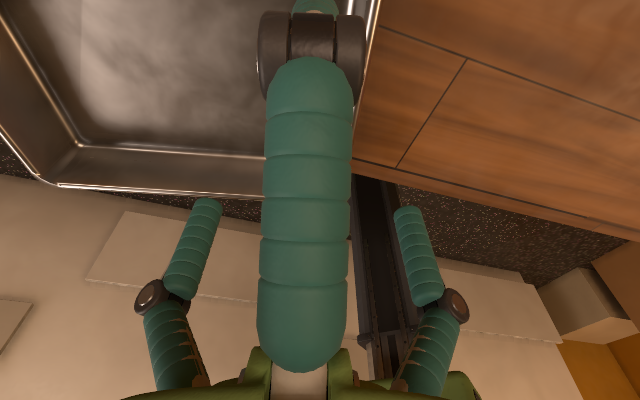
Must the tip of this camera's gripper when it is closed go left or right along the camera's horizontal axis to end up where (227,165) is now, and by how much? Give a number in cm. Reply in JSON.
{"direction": "left", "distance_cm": 8.4}

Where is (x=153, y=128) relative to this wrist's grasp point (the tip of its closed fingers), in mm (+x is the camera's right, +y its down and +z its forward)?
(-148, -50, 142)

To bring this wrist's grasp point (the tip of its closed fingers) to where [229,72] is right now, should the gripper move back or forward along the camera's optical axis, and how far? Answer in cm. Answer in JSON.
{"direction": "forward", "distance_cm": 10.4}

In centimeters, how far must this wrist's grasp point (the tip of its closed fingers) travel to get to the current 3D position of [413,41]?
15.9

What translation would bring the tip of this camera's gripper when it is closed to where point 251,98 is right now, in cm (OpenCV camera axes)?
(-5.3, -6.9, 12.0)

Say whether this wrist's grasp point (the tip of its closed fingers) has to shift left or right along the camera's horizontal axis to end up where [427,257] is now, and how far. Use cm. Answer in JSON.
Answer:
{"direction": "right", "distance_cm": 5.0}

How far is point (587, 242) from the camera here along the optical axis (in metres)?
1.876

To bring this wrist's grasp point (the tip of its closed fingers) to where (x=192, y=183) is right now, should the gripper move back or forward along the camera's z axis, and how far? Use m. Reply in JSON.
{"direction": "forward", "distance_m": 0.135}

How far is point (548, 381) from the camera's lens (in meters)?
1.627

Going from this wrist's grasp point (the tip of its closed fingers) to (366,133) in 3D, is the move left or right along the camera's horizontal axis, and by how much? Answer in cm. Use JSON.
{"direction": "right", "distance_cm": 4.8}

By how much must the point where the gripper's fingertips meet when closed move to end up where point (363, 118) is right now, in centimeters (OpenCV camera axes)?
(4.4, -5.9, 14.2)

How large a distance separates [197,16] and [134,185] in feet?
0.481

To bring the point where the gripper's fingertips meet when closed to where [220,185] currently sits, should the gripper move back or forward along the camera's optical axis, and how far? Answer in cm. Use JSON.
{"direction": "forward", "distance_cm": 13.6}

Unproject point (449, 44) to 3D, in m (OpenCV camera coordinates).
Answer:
(0.098, -0.118, 0.227)

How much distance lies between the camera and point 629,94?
10.08 inches

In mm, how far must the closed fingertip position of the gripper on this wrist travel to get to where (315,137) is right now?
91

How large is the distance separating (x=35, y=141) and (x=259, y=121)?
7.01 inches

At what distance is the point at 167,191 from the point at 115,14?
0.132 m

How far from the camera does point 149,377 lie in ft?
3.682

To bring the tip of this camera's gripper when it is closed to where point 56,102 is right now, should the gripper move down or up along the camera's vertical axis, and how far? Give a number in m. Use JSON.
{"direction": "up", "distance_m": 0.067}
